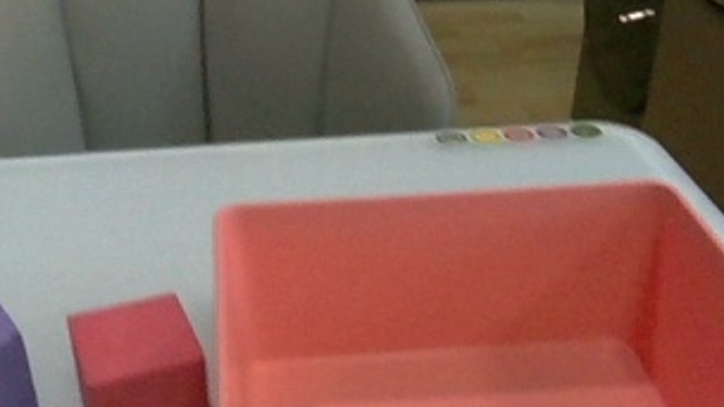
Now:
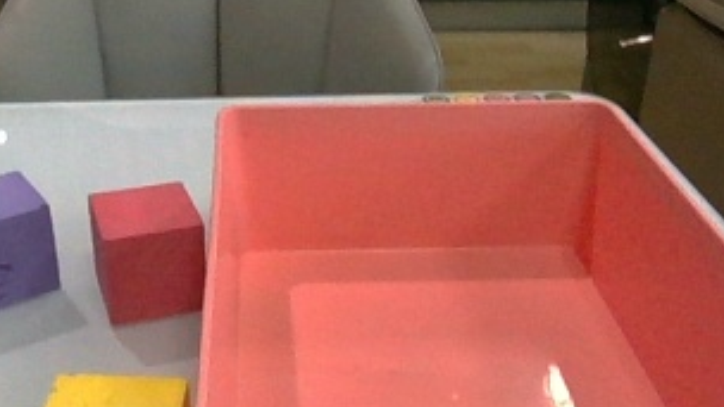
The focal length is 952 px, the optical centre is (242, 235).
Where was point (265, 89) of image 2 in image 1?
[258, 118]
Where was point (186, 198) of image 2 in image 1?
[182, 317]
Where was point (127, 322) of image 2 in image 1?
out of view
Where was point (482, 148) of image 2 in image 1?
[524, 240]
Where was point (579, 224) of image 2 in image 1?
[636, 319]
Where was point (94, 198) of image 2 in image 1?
[74, 321]
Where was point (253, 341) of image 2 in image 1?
out of view
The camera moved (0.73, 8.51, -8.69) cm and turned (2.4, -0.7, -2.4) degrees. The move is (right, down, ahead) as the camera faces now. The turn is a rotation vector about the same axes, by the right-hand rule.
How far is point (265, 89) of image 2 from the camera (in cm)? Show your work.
Same point in image 1: (258, 118)
Lens distortion: small
Without the rotation = (258, 118) rotated by (-2.4, 0.7, 2.4) degrees = (274, 159)
Parallax in y = 159 - 89 = 70 px
Pixels from centre = 159 - 235 = -76 px
Depth = (focal length * move down - pixels from centre * move ahead) / parallax = (952 * 8.51 - (-76) * (-8.69)) / 70 = (8101.52 - 660.44) / 70 = 7441.08 / 70 = 106.3 cm
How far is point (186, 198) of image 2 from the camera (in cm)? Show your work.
Same point in image 1: (182, 317)
Lens distortion: small
Without the rotation = (182, 317) rotated by (-2.4, 0.7, 2.4) degrees = (189, 355)
Parallax in y = 355 - 198 = 157 px
Pixels from centre = 355 - 235 = 120 px
Depth = (focal length * move down - pixels from centre * move ahead) / parallax = (952 * 8.51 - 120 * (-8.69)) / 157 = (8101.52 - (-1042.8)) / 157 = 9144.32 / 157 = 58.2 cm
